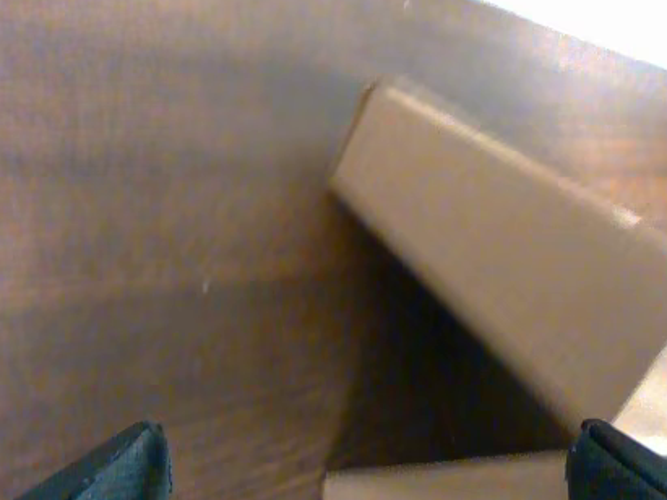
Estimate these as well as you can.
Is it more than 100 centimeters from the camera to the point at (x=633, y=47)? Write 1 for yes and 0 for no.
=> 0
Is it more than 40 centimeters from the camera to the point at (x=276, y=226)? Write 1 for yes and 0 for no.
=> 0
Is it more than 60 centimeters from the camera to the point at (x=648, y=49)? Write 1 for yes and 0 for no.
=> 0
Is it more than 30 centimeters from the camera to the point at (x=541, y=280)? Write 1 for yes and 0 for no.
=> 0
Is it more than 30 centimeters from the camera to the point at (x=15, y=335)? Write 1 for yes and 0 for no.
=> 0
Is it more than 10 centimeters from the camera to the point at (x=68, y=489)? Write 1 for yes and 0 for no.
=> 0
